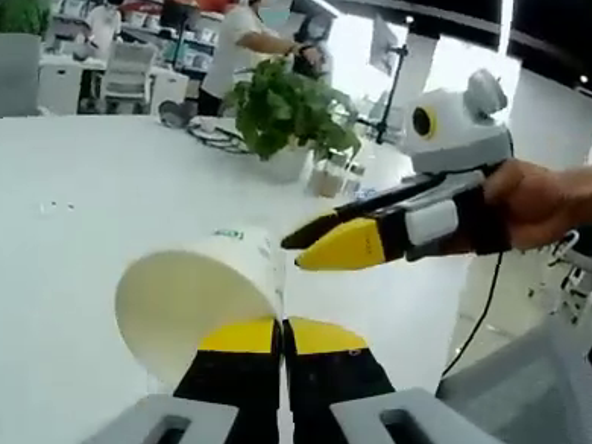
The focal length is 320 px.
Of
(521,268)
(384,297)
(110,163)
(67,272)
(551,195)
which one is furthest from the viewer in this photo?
(521,268)

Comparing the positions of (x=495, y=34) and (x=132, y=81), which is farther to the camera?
(x=495, y=34)

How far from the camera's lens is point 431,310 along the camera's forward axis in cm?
50.7

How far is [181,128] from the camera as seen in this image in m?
1.065

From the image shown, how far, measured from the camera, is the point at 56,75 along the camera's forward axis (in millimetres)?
1837

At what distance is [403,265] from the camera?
63.2 cm

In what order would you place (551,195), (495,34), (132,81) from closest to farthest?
(551,195) < (132,81) < (495,34)

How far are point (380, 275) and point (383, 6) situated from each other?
563.5 cm

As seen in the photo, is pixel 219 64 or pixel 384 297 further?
pixel 219 64

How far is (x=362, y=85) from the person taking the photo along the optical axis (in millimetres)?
5132

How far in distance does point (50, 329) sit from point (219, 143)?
85.2 cm

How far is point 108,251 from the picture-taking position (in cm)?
40.9

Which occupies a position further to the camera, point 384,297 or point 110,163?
point 110,163

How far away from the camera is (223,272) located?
0.109m

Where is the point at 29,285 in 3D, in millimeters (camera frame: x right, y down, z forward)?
(-323, 97, 290)

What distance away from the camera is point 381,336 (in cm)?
42.8

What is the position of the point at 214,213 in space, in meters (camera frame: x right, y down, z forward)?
(-0.158, -0.014, 0.611)

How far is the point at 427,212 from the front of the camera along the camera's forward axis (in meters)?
0.177

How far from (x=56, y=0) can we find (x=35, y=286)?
182.45 inches

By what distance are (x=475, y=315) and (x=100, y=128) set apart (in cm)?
236.9

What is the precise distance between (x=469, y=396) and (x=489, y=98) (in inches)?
13.46

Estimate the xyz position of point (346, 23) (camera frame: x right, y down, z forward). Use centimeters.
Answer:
(101.1, -364.1, 510.0)

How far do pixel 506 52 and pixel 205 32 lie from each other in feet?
17.392
